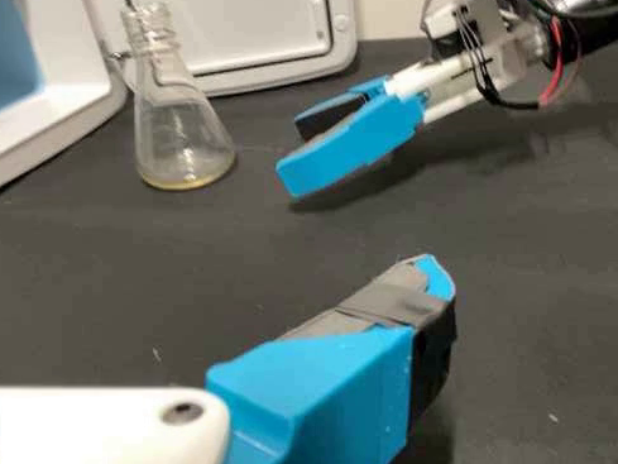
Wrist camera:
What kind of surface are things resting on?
They are on a flat, dark grey or black surface.
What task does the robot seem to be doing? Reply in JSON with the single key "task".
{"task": "possibly reaching for or handling a glass flask with robot grippers"}
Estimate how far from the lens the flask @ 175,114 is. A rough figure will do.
It's about 448 millimeters away.
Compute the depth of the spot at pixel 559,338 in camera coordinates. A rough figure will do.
266 millimeters from the camera.
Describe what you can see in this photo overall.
Two robot grippers with blue and grey fingers are in view, one close up at the bottom and the other at the upper right with red and black wires. A clear glass conical flask stands at the upper left, near some white and grey plastic equipment. Everything is over a dark, flat surface.
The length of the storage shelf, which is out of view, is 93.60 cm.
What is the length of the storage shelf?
The storage shelf is 93.60 cm long.
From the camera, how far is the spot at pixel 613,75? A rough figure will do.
It's 548 millimeters away.
